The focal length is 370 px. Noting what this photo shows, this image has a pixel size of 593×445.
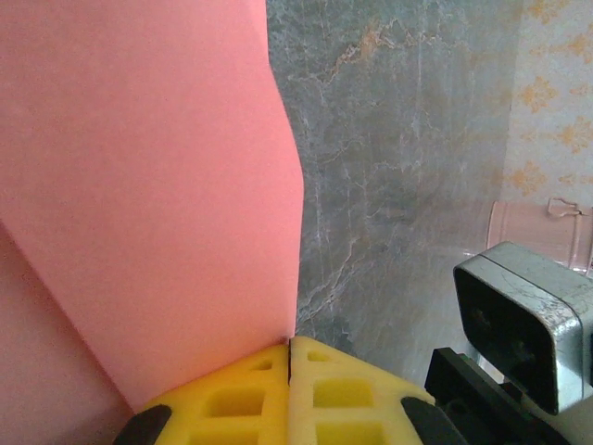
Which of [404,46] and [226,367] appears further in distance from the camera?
[404,46]

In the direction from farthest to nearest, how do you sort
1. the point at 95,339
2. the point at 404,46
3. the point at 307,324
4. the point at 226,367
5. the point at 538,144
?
the point at 538,144
the point at 404,46
the point at 307,324
the point at 226,367
the point at 95,339

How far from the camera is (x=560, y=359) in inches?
4.10

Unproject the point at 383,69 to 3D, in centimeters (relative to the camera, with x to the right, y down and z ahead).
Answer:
(3.6, -6.1, 14.3)

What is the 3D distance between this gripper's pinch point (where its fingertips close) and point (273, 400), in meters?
0.03

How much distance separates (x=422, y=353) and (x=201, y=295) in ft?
0.74

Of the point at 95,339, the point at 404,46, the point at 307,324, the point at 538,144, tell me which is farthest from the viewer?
the point at 538,144

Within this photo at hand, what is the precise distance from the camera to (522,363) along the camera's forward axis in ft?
0.40

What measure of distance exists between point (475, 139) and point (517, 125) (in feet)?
1.23

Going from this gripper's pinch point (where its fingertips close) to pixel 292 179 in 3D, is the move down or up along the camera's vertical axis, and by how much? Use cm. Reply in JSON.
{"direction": "up", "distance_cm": 4.5}

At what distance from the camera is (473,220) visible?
1.231ft

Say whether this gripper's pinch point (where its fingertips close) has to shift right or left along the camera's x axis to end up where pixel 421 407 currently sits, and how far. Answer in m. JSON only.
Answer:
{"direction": "right", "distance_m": 0.020}

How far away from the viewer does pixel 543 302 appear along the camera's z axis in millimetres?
106

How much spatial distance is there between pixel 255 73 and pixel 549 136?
2.270 ft

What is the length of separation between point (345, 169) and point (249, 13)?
2.52 inches

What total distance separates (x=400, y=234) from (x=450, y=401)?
77 mm

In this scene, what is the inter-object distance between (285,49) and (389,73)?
73 millimetres

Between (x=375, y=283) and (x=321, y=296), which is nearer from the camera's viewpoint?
(x=321, y=296)

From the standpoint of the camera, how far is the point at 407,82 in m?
0.17

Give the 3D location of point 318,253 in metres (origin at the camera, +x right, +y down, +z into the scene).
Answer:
(0.008, 0.010, 0.117)

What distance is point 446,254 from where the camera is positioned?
28.1cm

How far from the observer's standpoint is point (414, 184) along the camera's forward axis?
0.19 metres

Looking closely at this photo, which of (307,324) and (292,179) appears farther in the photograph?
(307,324)

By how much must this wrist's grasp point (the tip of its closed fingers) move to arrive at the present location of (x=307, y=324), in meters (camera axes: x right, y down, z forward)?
(0.004, -0.003, 0.022)

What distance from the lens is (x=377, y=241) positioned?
15.8 centimetres

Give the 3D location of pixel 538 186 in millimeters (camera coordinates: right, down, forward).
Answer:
(416, -62, 609)

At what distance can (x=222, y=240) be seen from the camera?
71mm
